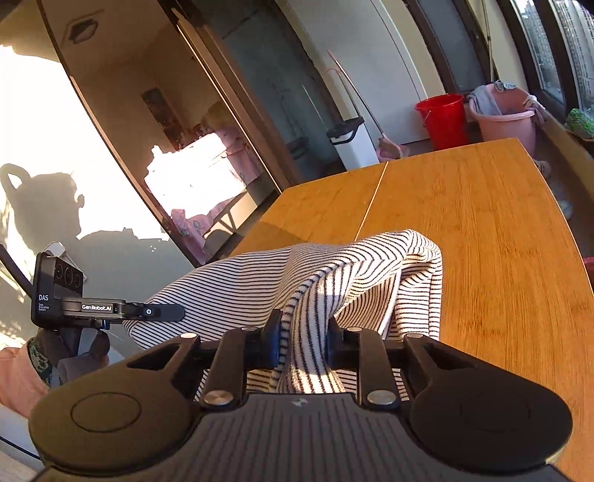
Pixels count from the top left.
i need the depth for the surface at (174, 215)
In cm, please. approximately 147.4cm
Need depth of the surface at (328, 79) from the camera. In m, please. approximately 1.761m
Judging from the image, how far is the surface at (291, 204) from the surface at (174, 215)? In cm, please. approximately 115.7cm
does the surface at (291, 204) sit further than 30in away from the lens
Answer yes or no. no
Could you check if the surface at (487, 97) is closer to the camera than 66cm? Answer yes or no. no
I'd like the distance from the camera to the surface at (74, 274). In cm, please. approximately 25.9cm
